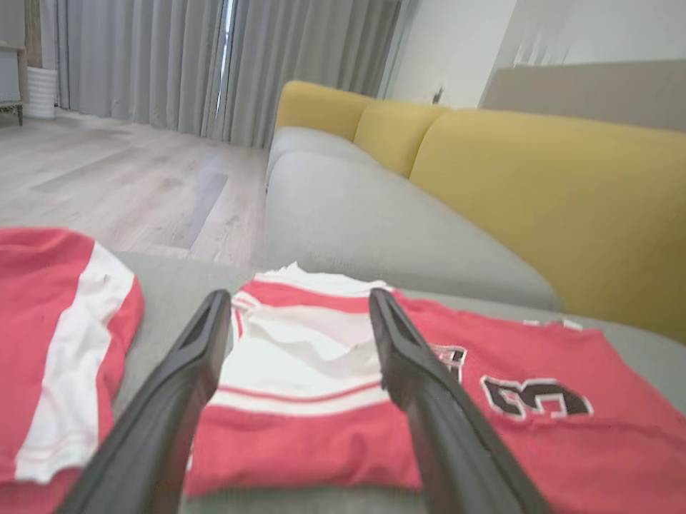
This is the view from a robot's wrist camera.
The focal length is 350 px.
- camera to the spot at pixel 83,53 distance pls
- 283.0 cm.
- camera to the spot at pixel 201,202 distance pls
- 163.6 cm.
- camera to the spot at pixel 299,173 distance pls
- 108.1 cm.
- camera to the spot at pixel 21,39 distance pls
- 221.2 cm.
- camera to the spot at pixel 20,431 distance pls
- 13.7 cm.
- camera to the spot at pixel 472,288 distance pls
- 65.2 cm.
